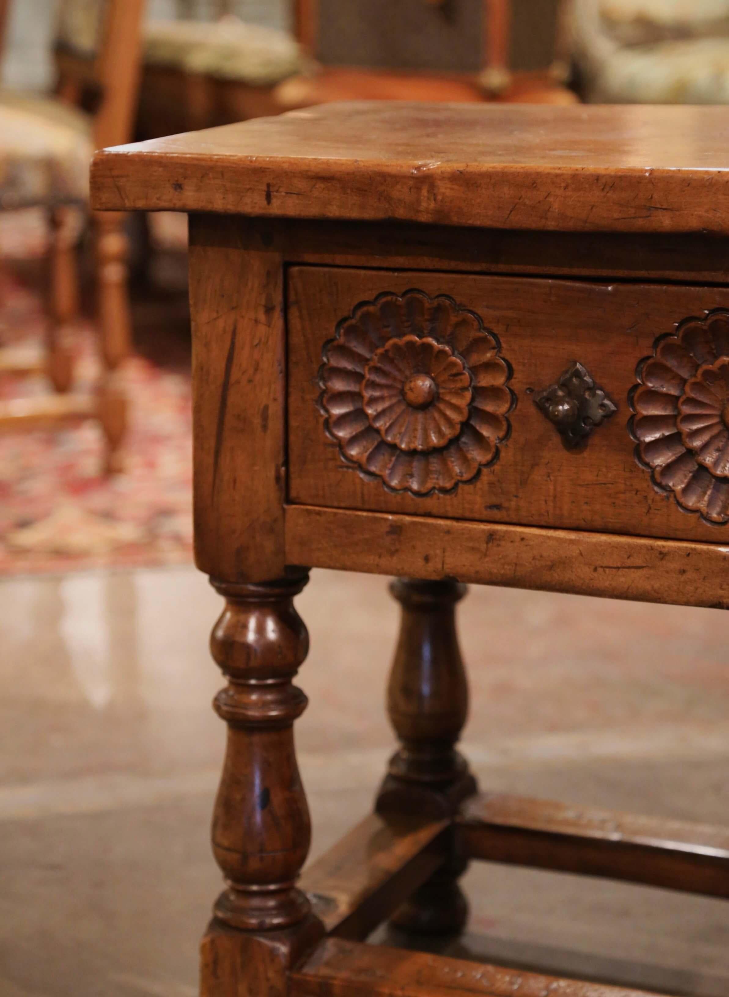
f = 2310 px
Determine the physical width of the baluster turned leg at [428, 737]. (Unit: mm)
My estimate is 48 mm.
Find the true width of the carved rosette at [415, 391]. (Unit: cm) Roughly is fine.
Approximately 12 cm.
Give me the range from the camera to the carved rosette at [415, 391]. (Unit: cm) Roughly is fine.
Close to 139 cm.
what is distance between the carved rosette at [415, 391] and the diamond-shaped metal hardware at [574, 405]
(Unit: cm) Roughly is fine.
roughly 10 cm
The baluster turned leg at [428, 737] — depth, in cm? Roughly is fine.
I'd estimate 186 cm.
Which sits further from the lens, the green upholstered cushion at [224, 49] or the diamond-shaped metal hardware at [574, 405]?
The green upholstered cushion, by depth.
